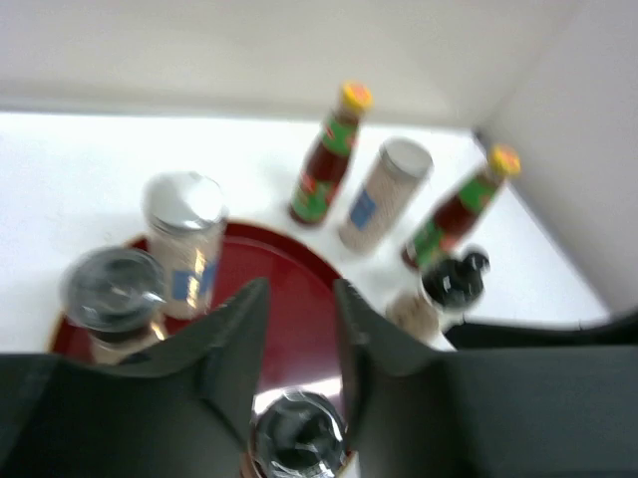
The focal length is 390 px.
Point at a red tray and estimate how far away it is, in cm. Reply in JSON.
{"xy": [300, 356], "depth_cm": 40.3}
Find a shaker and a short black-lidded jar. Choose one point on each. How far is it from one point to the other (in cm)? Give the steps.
Shaker: pixel (451, 286), depth ≈ 37.7 cm
Short black-lidded jar: pixel (114, 291), depth ≈ 25.1 cm
Gap in the image plane ≈ 26.4 cm
Depth gap = 37.7 − 25.1 = 12.6 cm
Distance = √(gap in the image plane² + depth gap²) = √(26.4² + 12.6²) = 29.3 cm
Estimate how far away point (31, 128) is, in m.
0.480
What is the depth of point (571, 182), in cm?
67.7
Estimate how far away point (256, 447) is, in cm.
25.5
